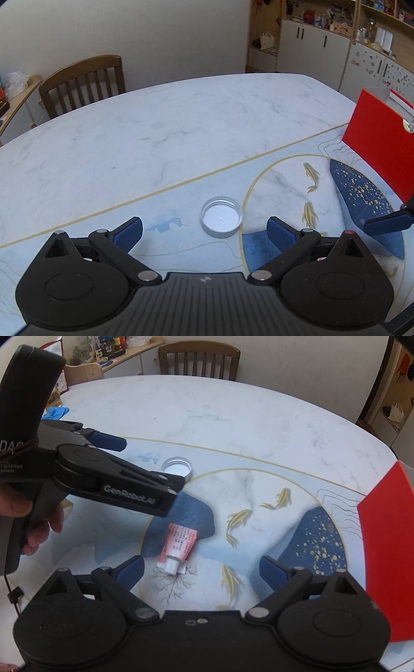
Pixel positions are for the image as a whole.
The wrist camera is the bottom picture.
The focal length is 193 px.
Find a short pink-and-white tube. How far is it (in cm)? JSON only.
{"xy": [179, 547], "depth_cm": 17.1}
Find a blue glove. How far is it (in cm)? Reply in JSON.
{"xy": [56, 412], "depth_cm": 36.3}
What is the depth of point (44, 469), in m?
0.081
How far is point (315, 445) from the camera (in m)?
0.301
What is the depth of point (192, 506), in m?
0.226
